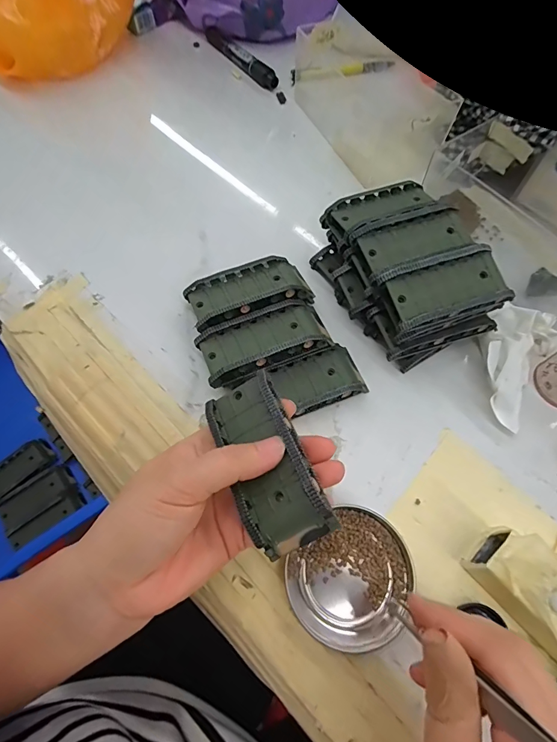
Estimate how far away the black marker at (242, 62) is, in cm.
49.0
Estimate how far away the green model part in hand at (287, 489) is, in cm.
21.4
